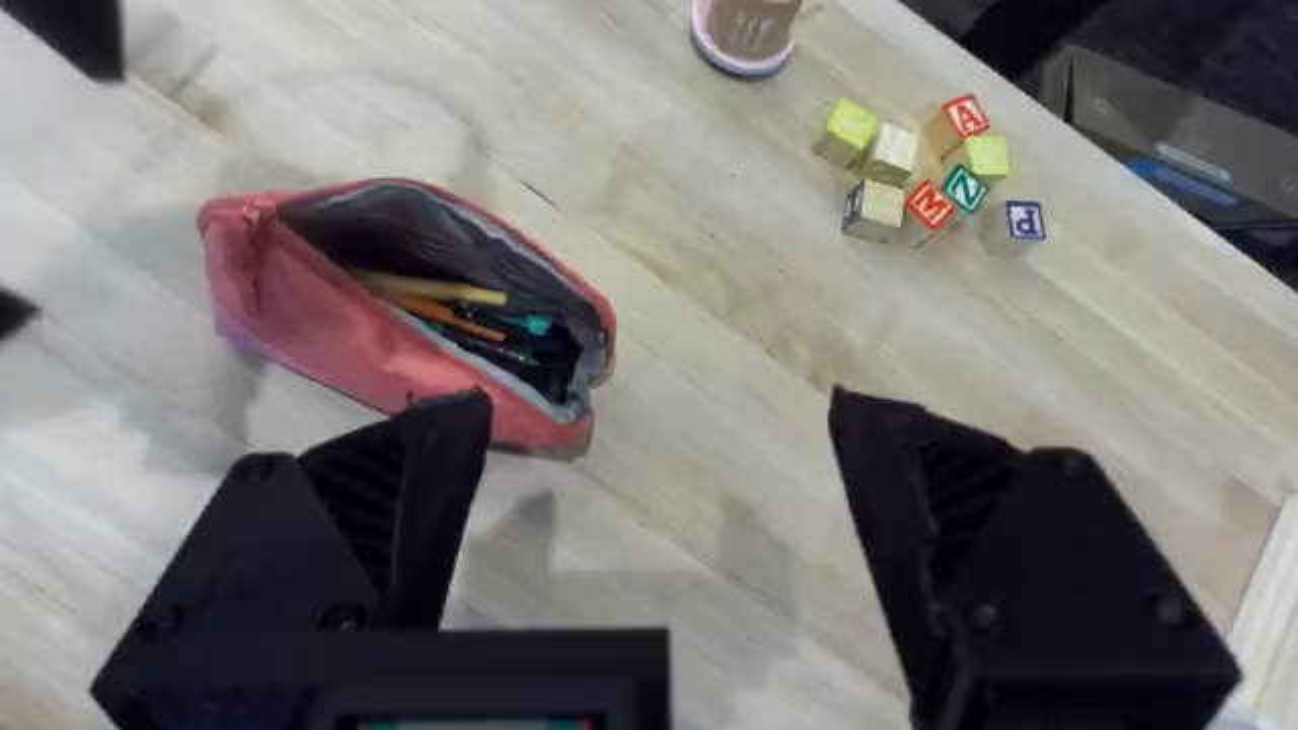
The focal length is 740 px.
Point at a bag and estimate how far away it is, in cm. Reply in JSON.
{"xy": [325, 323], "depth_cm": 36.6}
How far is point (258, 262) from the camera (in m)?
0.357
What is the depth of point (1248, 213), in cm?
169.2
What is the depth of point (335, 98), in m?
0.477
